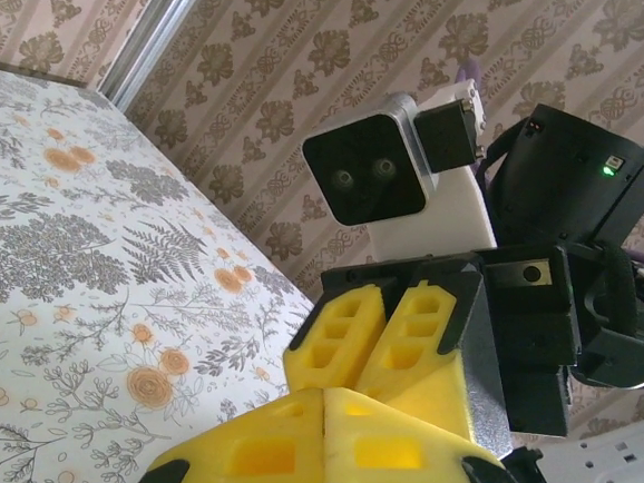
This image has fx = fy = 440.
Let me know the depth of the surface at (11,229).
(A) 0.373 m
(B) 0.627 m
(A)
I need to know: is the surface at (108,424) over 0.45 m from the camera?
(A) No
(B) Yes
(A)
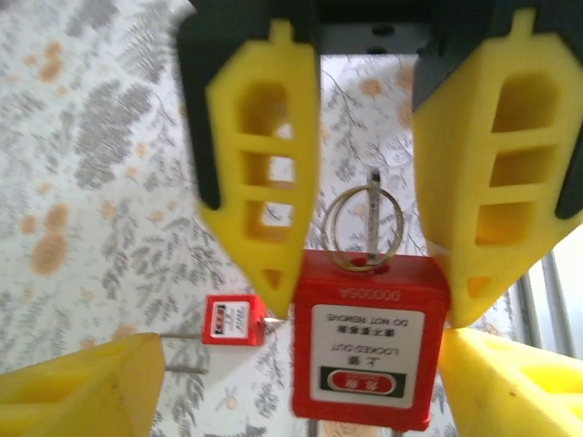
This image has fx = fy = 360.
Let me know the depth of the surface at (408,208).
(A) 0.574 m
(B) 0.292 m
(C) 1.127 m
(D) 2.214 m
(B)
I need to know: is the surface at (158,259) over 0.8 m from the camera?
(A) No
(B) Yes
(A)
